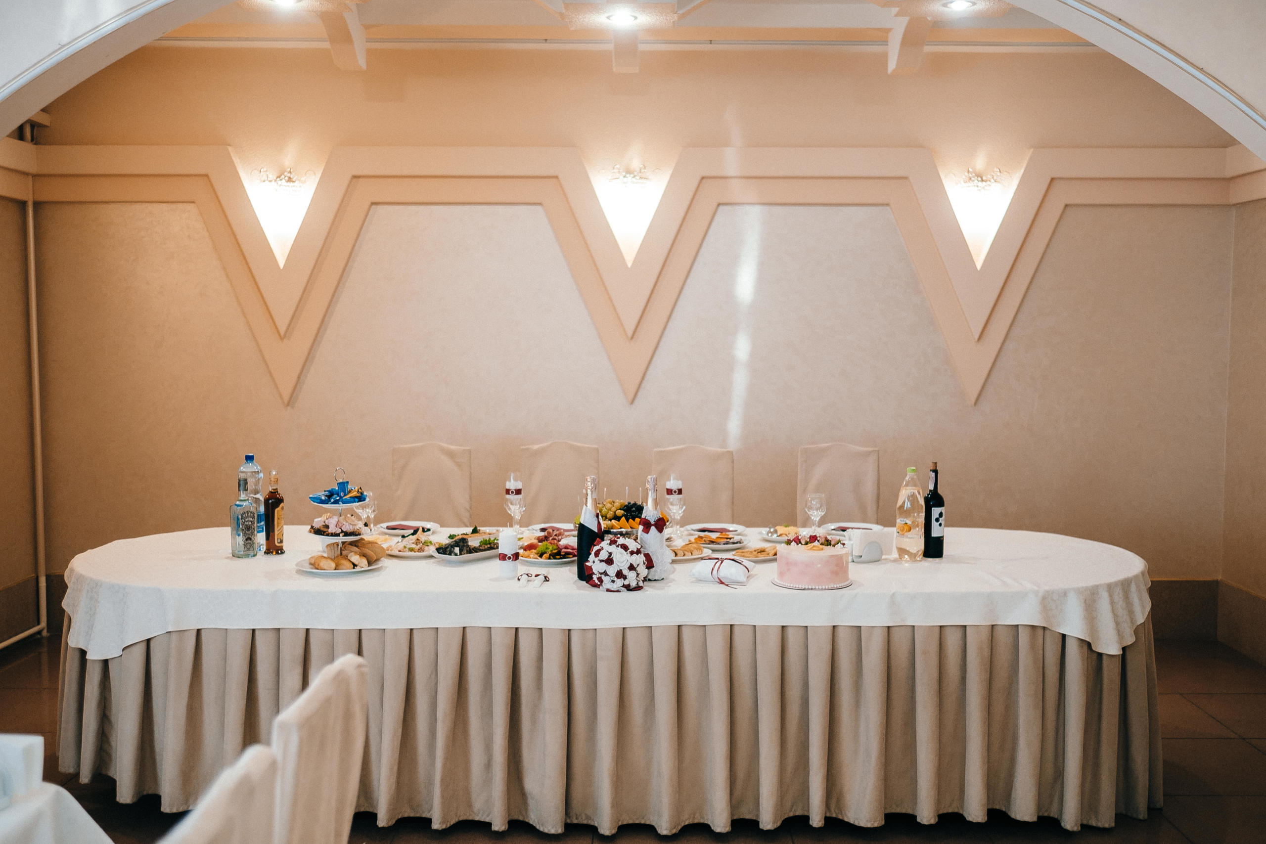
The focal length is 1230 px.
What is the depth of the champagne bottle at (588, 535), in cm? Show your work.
Opposite edges: (595, 475), (586, 582)
Real size ≈ 33.5 cm
Size in pixels = √((595 - 586)² + (582 - 475)²) = 107 px
Distance from the camera = focal length × real size / size in pixels = 1230 × 33.5 / 107 = 385.1 cm
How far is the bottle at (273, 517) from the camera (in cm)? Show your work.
Opposite edges: (274, 469), (274, 555)
Real size ≈ 29.8 cm
Size in pixels = 555 - 469 = 86 px
Distance from the camera = focal length × real size / size in pixels = 1230 × 29.8 / 86 = 426.2 cm
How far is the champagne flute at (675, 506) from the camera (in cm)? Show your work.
Opposite edges: (674, 473), (677, 538)
Real size ≈ 24.1 cm
Size in pixels = √((677 - 674)² + (538 - 473)²) = 65 px
Distance from the camera = focal length × real size / size in pixels = 1230 × 24.1 / 65 = 456.0 cm
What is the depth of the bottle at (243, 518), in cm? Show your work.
Opposite edges: (243, 477), (243, 558)
Real size ≈ 28.4 cm
Size in pixels = 558 - 477 = 81 px
Distance from the camera = focal length × real size / size in pixels = 1230 × 28.4 / 81 = 431.3 cm
